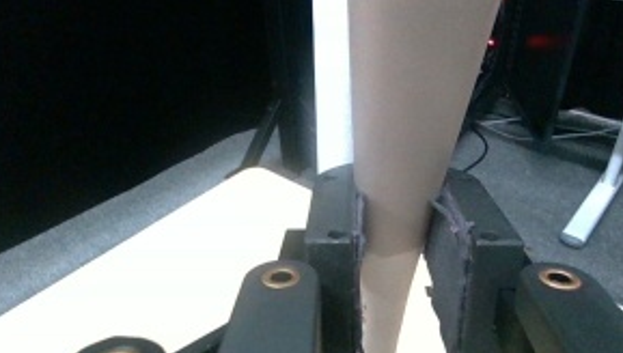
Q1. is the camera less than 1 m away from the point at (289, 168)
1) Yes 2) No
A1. 2

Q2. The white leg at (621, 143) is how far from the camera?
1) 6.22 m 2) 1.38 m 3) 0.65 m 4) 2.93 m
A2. 2

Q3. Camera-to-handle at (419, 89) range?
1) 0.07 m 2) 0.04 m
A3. 1

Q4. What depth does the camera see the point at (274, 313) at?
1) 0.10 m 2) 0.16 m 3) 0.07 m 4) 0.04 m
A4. 3

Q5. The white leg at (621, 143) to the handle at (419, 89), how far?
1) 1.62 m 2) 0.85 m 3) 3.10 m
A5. 1

